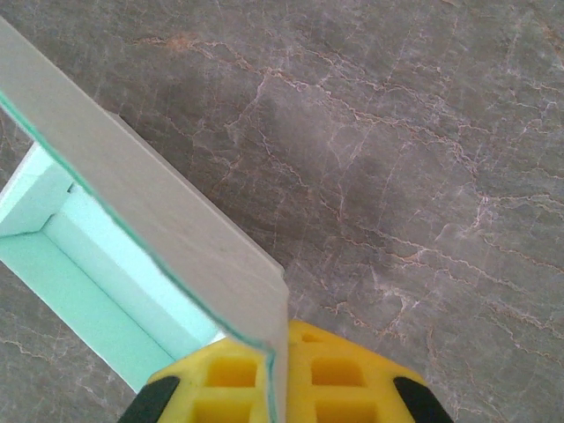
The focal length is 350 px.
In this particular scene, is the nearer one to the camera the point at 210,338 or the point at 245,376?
the point at 245,376

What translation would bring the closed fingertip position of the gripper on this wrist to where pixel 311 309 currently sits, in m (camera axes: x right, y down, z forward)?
(0.016, 0.028, 0.123)

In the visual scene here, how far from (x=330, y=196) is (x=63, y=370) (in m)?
0.237

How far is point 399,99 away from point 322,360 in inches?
6.55

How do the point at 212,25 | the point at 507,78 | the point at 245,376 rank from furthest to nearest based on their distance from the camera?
the point at 212,25, the point at 507,78, the point at 245,376

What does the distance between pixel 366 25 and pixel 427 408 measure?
198 mm

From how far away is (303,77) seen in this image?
20.4cm

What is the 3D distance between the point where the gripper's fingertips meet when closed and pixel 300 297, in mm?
125

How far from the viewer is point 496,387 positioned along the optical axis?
0.200 meters

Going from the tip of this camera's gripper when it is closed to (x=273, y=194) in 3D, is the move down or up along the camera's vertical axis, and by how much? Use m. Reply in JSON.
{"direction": "up", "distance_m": 0.044}

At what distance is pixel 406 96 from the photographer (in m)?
0.195

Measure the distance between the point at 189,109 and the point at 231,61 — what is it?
0.132ft

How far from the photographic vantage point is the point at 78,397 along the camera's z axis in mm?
254

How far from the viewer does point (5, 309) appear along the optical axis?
0.260m

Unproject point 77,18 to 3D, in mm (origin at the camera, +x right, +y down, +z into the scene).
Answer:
(-139, -127, 228)

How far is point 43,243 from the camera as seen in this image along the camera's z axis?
0.231 meters

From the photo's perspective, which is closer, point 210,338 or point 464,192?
point 464,192

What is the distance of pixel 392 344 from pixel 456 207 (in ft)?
0.296

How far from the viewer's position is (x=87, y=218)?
0.761 ft

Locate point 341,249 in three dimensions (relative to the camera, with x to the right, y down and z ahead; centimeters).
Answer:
(3.4, 2.5, 20.9)

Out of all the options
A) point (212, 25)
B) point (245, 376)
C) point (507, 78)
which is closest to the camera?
point (245, 376)

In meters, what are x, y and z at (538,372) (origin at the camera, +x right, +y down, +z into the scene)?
(0.144, 0.093, 0.195)

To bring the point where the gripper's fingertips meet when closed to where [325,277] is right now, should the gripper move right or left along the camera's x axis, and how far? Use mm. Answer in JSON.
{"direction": "right", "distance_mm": 24}

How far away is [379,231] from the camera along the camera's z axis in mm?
204

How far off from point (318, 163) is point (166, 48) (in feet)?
0.401

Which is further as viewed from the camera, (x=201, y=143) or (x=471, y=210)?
(x=201, y=143)

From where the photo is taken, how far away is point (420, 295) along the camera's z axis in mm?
203
